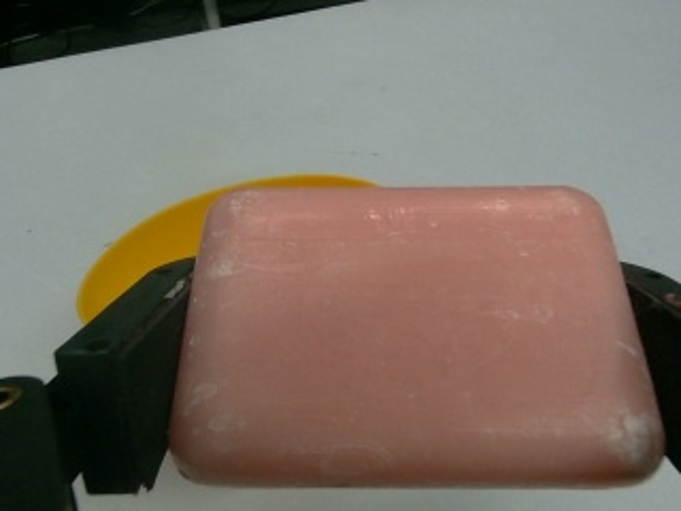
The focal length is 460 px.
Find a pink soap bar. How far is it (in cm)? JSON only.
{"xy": [413, 356], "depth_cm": 7.0}
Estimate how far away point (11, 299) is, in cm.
21.9
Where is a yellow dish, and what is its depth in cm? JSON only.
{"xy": [160, 241], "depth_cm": 18.4}
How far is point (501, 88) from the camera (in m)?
0.336
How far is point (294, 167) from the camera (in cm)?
27.9
